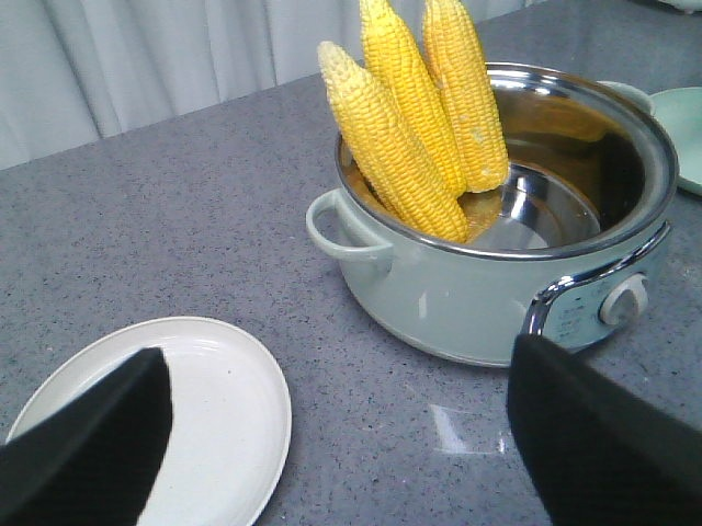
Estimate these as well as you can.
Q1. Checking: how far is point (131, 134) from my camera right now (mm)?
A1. 697 millimeters

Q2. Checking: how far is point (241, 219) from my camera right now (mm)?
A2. 565 millimeters

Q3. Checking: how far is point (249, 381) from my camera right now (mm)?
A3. 410 millimeters

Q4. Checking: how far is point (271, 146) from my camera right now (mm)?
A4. 659 millimeters

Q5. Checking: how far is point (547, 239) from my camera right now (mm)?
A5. 466 millimeters

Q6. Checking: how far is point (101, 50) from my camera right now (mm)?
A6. 628 millimeters

